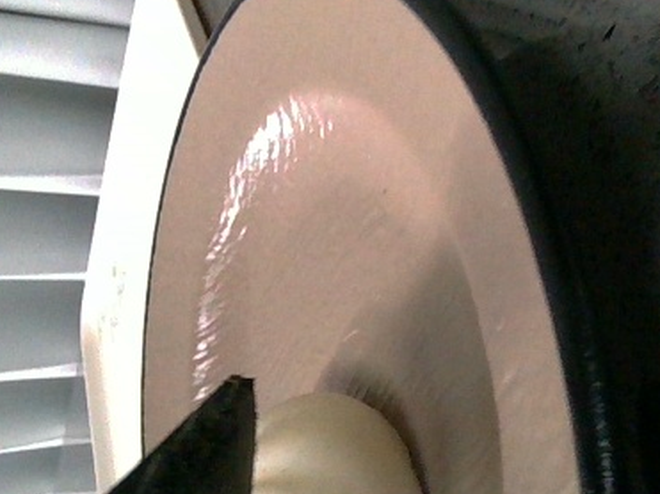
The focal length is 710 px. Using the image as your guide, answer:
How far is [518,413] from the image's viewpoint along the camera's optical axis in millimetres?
96

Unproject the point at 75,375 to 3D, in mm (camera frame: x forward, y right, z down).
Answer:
(839, -293, 149)

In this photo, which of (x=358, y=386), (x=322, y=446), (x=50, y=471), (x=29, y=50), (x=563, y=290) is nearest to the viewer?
(x=563, y=290)

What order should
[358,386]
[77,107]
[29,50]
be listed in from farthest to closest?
[77,107]
[29,50]
[358,386]

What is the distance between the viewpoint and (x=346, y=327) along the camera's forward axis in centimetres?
19.1

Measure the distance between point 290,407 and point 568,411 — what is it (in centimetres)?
8.9

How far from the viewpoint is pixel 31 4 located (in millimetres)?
517

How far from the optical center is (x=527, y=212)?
86mm

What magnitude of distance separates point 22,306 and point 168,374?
0.57 m

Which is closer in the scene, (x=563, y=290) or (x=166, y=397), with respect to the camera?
(x=563, y=290)

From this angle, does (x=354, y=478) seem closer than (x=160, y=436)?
Yes

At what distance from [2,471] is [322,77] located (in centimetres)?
93.6

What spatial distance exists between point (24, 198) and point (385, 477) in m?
0.62

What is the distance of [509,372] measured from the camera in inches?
3.89

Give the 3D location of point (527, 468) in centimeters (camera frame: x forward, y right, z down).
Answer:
(9.5, 2.7, 3.0)

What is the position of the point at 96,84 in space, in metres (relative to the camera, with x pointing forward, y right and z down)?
(0.575, -0.185, -0.130)

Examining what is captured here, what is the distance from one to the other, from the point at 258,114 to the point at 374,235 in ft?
0.17

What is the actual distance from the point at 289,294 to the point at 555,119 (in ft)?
0.34

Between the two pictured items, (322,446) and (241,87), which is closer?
(322,446)

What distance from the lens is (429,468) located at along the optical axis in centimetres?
15.5

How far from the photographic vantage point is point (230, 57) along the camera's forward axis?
0.20m

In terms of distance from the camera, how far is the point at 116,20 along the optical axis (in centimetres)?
54.6

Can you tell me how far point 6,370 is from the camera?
2.561 feet
